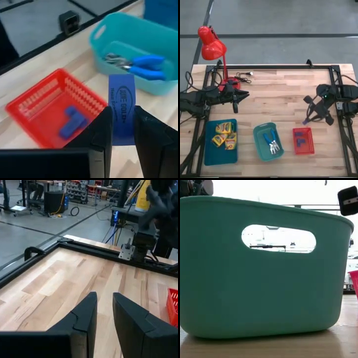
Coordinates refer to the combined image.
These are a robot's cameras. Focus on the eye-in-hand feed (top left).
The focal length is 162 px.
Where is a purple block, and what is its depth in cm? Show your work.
Location: (121, 114)
Edge pixels: (122, 74), (122, 145)
Size in the image = 145 - 74 = 71 px
Real size: about 4.8 cm
Distance = focal length * real size / size in the image = 162 * 4.8 / 71 = 11.0 cm
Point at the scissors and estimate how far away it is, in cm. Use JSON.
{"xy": [143, 65], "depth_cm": 35.2}
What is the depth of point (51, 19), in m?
1.801
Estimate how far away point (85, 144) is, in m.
0.061
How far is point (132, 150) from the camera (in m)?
0.280
